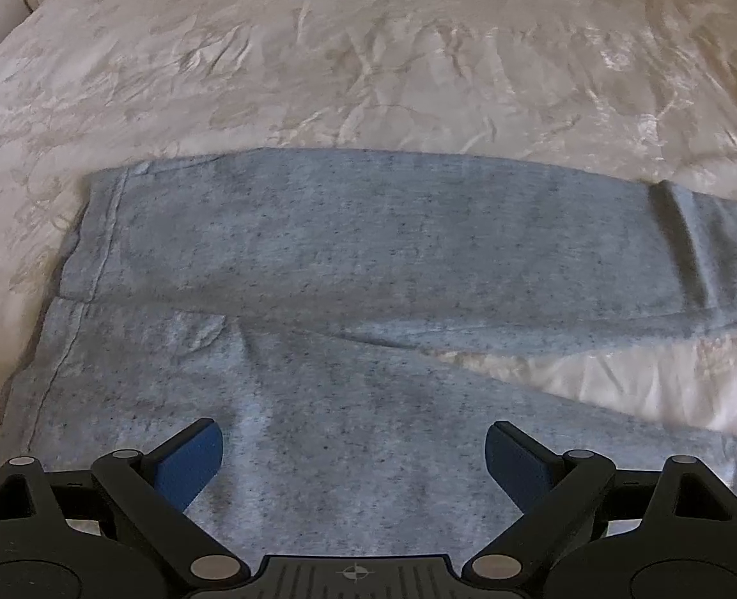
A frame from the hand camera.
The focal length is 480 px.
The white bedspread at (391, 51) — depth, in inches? 20.0 inches
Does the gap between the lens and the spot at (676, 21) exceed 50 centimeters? Yes
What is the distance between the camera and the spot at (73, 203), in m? 0.403 meters
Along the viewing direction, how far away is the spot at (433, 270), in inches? 14.4 inches
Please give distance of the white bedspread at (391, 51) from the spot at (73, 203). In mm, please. 394 millimeters
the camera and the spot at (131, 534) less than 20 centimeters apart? Yes
